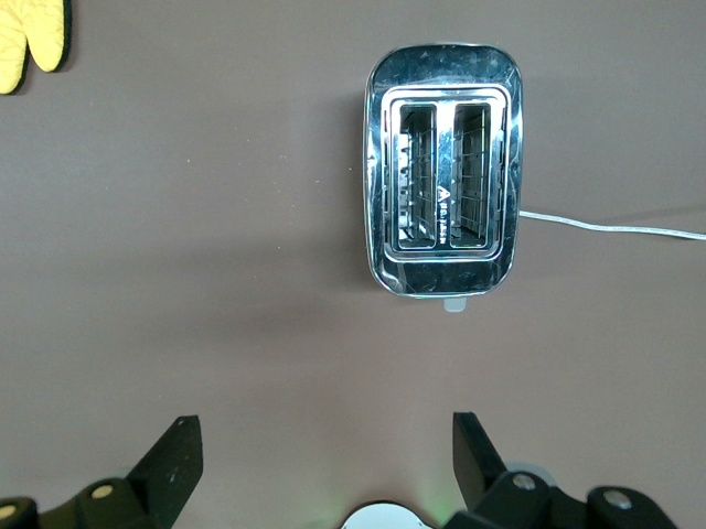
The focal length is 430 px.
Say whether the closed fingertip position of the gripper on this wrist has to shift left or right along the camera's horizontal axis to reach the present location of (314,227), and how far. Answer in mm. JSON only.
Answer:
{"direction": "left", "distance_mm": 47}

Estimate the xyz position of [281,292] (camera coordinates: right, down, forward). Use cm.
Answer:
(-10.8, 3.9, 63.0)

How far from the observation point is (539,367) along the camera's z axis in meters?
0.650

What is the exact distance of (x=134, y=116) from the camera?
0.579 metres

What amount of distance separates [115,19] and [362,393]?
0.626m

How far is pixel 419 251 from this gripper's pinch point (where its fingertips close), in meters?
0.294

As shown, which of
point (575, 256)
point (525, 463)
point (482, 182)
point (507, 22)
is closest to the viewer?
point (482, 182)

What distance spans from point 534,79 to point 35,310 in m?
0.788

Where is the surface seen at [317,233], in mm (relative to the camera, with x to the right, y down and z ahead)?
(-55, -47, 612)

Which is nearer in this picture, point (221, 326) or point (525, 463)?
point (221, 326)

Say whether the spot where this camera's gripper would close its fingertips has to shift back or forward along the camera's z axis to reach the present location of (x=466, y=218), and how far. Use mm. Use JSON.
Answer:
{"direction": "forward", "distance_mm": 358}

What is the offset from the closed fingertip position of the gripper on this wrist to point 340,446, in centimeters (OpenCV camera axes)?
(-1.3, 22.9, 51.5)

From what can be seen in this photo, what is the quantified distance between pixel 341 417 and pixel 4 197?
583mm

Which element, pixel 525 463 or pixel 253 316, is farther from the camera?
pixel 525 463

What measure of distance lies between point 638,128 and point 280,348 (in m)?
0.595

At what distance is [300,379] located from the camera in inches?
25.86

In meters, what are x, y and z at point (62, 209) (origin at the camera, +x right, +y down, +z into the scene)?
(-0.416, -0.080, 0.600)

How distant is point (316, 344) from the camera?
64.5cm

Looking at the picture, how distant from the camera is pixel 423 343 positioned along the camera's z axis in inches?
25.36

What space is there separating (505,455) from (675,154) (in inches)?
20.10

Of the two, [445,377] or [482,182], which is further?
[445,377]

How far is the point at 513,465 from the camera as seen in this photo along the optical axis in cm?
68.4

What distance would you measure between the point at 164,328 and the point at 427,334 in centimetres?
39.5

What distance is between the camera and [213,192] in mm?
600

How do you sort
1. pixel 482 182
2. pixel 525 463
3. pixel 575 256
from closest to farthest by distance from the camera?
pixel 482 182 < pixel 575 256 < pixel 525 463

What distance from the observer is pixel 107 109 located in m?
0.577

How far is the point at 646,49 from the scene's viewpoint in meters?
0.559
